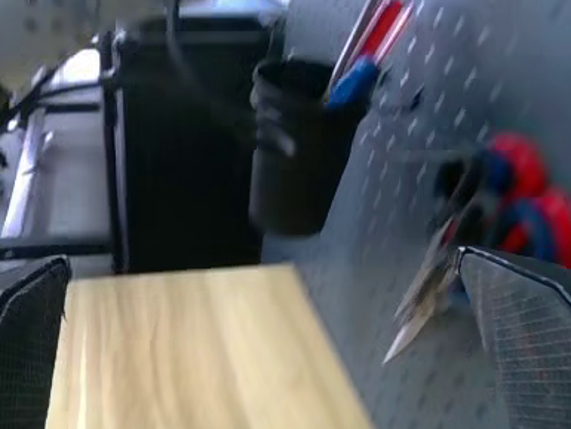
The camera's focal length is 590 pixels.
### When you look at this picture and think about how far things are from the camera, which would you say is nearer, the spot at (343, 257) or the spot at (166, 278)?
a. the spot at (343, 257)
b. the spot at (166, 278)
a

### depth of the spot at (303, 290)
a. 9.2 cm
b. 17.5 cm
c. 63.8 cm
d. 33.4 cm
c

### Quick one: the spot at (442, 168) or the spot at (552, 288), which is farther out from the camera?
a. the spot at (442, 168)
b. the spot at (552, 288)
a

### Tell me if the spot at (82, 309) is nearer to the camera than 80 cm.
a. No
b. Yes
b

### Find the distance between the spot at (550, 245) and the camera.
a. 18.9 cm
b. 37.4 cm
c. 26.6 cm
c

